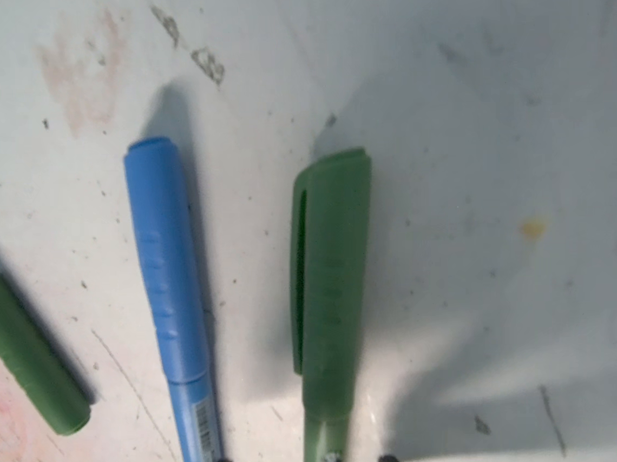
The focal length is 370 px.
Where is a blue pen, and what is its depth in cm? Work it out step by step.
Position in the image: (166, 266)
Edge pixels: (153, 320), (204, 313)
Span in pixels = sqrt((204 - 153)^2 + (320 - 313)^2) = 51 px
Actual span ≈ 1.3 cm
Depth = focal length * actual span / span in pixels = 370 * 1.3 / 51 = 9.4 cm
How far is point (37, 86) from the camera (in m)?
0.097
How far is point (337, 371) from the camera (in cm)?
8.4
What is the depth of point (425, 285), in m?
0.082
